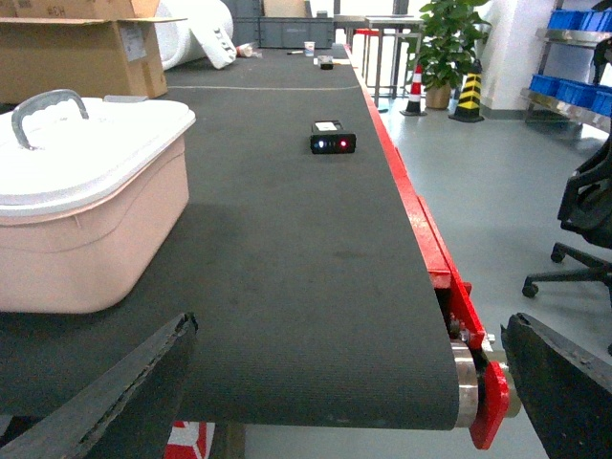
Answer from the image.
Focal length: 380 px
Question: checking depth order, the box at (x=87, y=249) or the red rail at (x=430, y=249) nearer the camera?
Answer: the box

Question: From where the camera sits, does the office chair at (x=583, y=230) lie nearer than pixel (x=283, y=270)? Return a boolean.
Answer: false

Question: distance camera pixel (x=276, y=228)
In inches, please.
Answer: roughly 22.5 in

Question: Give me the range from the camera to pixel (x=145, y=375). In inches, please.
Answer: roughly 3.1 in

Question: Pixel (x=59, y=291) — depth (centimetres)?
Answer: roughly 36.8 cm

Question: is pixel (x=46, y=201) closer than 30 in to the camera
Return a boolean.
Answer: true

